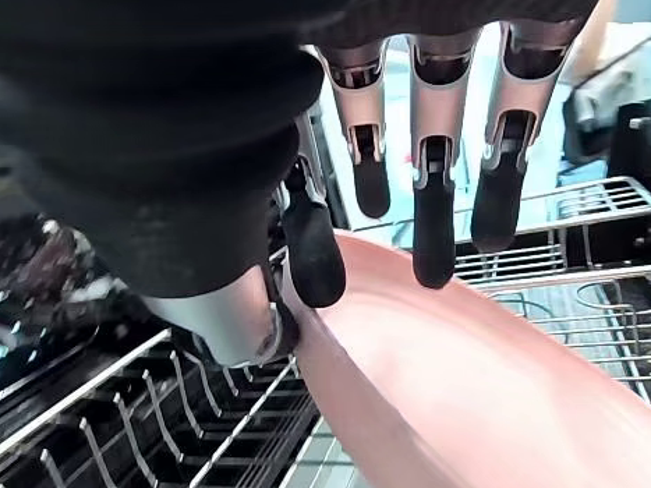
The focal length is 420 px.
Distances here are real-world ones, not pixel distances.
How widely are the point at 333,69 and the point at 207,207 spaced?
0.08 metres

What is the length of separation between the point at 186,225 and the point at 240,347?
43mm

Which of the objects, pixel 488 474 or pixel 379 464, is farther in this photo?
pixel 488 474

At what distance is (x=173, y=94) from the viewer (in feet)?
0.18

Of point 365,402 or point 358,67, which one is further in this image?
point 358,67

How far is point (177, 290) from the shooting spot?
0.275ft

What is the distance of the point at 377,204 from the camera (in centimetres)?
17.9

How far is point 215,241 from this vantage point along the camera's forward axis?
0.254ft

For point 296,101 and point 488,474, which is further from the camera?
point 488,474

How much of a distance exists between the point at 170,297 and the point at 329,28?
0.06m

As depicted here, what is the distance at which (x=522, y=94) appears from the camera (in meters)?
0.12

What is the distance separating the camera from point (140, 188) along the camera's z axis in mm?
65

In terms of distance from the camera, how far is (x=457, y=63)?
0.376 ft

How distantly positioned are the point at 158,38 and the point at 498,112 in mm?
109

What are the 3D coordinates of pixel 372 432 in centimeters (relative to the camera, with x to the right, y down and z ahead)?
(1.0, 3.8, 8.2)

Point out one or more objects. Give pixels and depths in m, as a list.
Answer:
- pink dish [508,452]: 0.131 m

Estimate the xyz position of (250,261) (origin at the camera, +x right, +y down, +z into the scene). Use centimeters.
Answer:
(-1.5, 0.4, 8.7)

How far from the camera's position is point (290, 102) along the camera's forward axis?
0.189 ft
